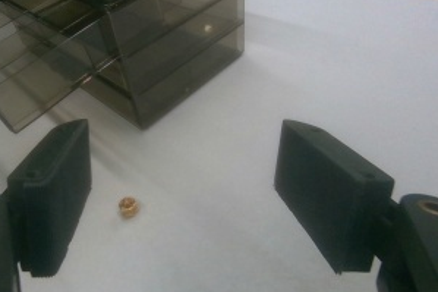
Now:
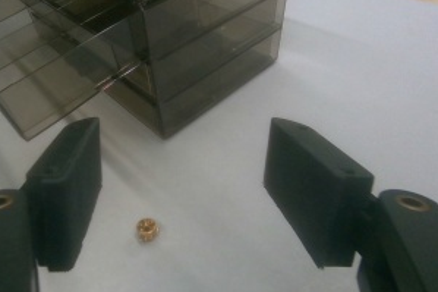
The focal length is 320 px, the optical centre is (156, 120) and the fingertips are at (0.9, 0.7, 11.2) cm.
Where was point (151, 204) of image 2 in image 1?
[132, 186]
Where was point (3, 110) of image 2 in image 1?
out of view
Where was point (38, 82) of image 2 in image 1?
[20, 83]
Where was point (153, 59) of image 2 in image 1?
[123, 56]
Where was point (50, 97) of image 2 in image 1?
[32, 95]
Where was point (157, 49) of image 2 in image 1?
[127, 47]
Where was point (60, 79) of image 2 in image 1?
[41, 80]
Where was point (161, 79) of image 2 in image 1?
[133, 75]
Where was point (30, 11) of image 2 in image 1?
[15, 23]
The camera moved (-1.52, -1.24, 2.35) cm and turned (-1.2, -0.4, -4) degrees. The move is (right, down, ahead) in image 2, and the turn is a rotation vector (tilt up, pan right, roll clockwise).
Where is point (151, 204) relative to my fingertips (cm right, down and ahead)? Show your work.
In image 1: (132, 186)
Lens distortion: small
Without the rotation = (132, 186) rotated by (1.2, 0.4, 4) degrees = (130, 177)
Disparity in y = 177 - 204 = -27 px
Pixels from centre = 177 - 120 = 57 px
Depth = (focal length × move down - pixels from centre × move ahead) / disparity = (320 × (-1.24) - 57 × 2.35) / (-27) = (-396.8 - 133.95) / (-27) = -530.75 / (-27) = 19.7 cm
Right of the camera = (x - centre x) × depth / focal length = (151 - 156) × 19.7 / 320 = -0.3 cm
Down from the camera = (y - centre y) × depth / focal length = (204 - 120) × 19.7 / 320 = 5.2 cm
Offset = (right, down, depth) - fingertips = (-0.3, 5.2, 19.7) - (0.9, 0.7, 11.2) = (-1.2, 4.5, 8.5) cm
Between the fingers? no
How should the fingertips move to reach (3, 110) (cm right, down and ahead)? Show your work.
In image 1: out of view, so can't triangulate
Depth ≈ 15.0 cm
Right of the camera = (x - centre x) × depth / focal length = (3 - 156) × 15.0 / 320 = -7.2 cm
Down from the camera = (y - centre y) × depth / focal length = (110 - 120) × 15.0 / 320 = -0.5 cm
Offset = (right, down, depth) - fingertips = (-7.2, -0.5, 15.0) - (0.9, 0.7, 11.2) = (-8.1, -1.2, 3.8) cm
Between the fingers? no
